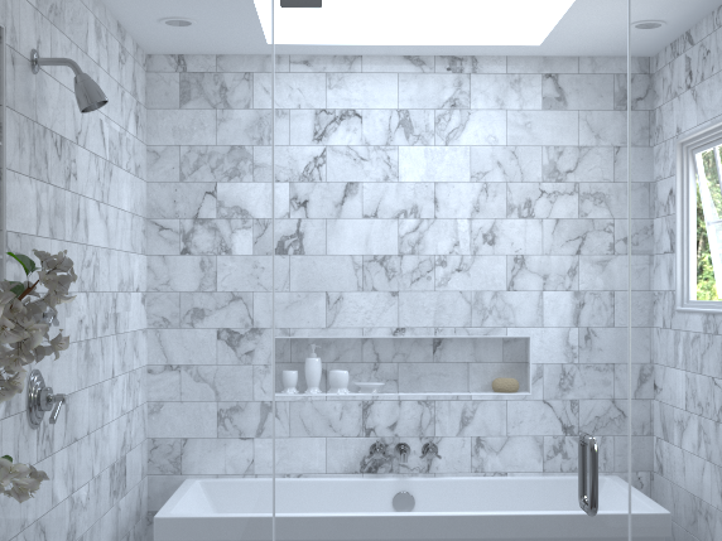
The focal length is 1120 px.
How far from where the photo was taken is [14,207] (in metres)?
5.89

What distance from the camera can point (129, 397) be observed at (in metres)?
6.49

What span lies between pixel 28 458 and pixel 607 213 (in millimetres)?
3920

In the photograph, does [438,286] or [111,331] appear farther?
[438,286]

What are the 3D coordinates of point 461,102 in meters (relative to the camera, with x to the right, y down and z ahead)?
(0.68, -1.13, 7.56)

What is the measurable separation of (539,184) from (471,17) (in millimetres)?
1309

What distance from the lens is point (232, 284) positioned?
7.04 metres

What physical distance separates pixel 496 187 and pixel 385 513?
8.35ft

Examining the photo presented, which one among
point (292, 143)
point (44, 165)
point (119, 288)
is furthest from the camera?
point (292, 143)

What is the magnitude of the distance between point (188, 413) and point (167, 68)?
2.53m

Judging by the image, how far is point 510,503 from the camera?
631cm

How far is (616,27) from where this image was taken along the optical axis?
7.39m

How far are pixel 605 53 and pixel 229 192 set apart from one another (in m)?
2.76

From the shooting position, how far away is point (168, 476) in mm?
6606

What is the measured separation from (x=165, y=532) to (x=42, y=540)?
0.73 metres

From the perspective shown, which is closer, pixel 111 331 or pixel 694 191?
pixel 111 331

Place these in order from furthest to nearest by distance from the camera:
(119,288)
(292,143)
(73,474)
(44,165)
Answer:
1. (292,143)
2. (119,288)
3. (44,165)
4. (73,474)

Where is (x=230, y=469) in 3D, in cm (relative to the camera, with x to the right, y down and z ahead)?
(-76, 117, 653)

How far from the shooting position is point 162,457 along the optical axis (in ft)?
21.8

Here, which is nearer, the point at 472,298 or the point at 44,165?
the point at 44,165

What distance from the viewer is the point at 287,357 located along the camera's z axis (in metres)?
6.86

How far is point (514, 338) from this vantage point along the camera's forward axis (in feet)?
22.6

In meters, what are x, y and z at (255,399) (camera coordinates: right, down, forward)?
(-0.63, 0.77, 6.68)
